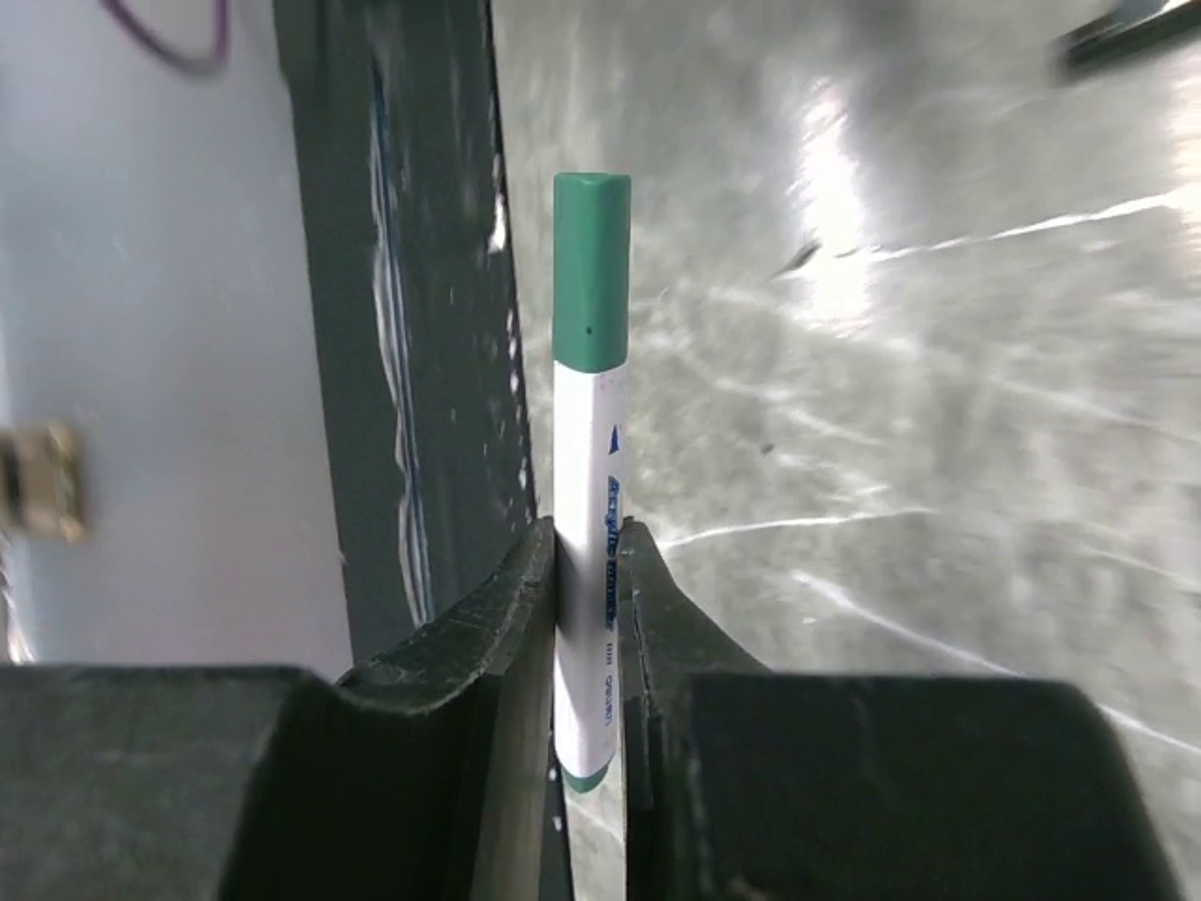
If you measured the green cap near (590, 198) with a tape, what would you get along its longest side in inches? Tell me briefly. It's about 1.3 in long.
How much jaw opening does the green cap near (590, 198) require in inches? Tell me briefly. 0.5 in, roughly.
